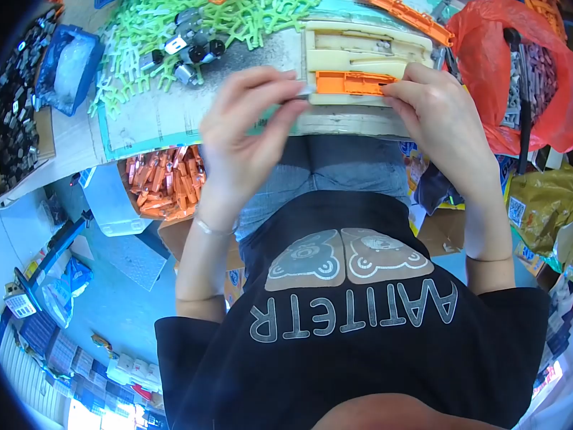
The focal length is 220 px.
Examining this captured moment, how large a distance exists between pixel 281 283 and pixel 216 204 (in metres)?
0.095

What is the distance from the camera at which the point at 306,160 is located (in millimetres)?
403

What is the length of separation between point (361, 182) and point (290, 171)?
0.387ft

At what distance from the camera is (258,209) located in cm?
36.6

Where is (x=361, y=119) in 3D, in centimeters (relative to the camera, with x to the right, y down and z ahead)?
(8.2, -10.6, 21.9)

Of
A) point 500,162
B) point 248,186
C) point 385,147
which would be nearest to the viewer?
point 248,186

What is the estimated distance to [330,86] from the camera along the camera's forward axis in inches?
7.26

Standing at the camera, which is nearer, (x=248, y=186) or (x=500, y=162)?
(x=248, y=186)

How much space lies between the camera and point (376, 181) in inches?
13.25

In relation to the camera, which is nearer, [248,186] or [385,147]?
[248,186]

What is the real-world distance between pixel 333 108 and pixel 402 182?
0.218m

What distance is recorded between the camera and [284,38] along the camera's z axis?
17.3 centimetres

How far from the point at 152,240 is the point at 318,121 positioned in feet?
3.505

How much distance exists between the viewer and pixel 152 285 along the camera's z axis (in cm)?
113.8

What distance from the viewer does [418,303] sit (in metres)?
0.164

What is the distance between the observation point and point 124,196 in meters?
0.708

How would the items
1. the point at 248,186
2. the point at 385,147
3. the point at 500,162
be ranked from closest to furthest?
the point at 248,186 → the point at 385,147 → the point at 500,162

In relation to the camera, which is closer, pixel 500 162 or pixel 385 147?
pixel 385 147

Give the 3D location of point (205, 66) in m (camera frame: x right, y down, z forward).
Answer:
(-0.091, -0.158, 0.185)

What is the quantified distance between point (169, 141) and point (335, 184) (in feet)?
0.867

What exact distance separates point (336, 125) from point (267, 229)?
0.203 meters

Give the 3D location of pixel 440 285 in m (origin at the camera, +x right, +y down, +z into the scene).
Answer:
(0.142, 0.067, 0.160)

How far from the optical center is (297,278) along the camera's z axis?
0.201 meters
